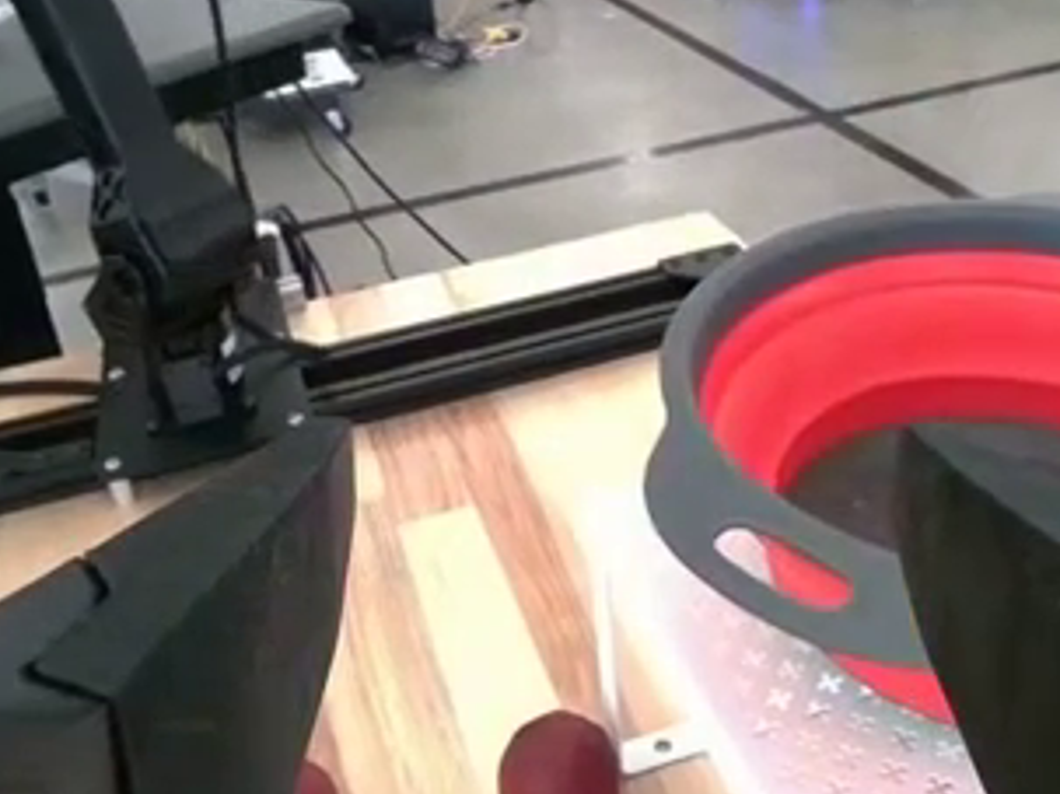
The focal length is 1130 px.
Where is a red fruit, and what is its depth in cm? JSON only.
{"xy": [561, 757], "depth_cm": 42.3}
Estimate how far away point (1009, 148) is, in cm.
303.8
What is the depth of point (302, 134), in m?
3.71
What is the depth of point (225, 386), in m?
0.68
